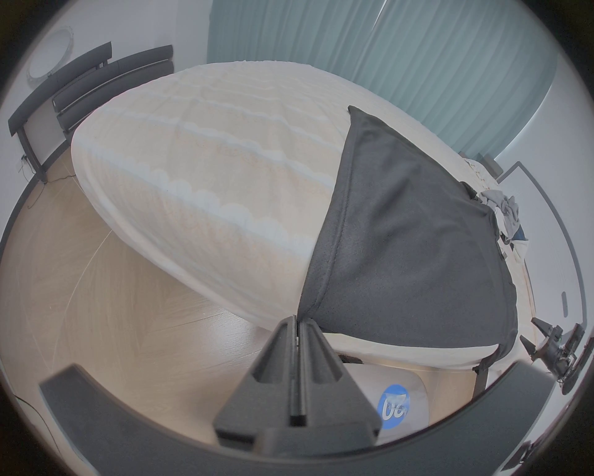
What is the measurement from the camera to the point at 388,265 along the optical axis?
12.5 cm

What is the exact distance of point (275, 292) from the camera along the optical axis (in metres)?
0.131

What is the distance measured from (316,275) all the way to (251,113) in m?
0.224

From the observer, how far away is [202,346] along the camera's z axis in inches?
14.84

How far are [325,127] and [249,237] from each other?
212 millimetres

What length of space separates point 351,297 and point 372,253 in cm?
4.1

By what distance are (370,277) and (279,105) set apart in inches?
11.12

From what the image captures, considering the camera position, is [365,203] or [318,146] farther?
[318,146]

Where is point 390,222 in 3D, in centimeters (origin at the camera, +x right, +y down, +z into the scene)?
(9.2, -1.6, 14.3)

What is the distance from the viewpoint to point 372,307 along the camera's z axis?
110 millimetres

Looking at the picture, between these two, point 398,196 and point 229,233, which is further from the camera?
point 398,196

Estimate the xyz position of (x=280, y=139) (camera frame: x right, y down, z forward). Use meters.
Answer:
(-0.018, -0.113, 0.167)

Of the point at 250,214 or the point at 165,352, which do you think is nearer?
the point at 250,214

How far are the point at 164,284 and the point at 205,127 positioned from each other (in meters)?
0.503

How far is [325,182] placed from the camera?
0.153 metres

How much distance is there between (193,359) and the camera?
1.148 ft

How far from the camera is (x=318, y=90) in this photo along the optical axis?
353 mm

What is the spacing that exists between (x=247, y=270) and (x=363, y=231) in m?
0.100

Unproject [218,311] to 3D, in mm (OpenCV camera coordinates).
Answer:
(-239, 224, 439)

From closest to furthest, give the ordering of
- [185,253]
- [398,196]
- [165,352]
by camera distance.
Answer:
[185,253] → [398,196] → [165,352]

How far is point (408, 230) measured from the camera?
5.82 inches

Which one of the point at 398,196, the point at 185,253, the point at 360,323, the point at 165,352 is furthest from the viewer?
the point at 165,352

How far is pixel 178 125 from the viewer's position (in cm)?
14.0
